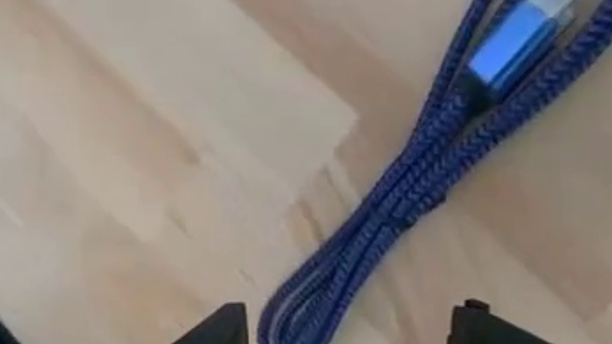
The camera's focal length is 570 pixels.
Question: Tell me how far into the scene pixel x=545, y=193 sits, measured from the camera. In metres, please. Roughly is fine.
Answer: 0.14

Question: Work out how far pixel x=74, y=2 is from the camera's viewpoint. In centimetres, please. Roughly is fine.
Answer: 19

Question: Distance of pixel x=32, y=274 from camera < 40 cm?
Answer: yes

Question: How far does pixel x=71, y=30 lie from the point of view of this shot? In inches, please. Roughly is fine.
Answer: 8

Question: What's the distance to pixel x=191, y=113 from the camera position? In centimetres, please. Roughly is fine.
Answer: 18

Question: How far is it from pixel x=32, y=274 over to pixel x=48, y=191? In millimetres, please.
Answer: 42

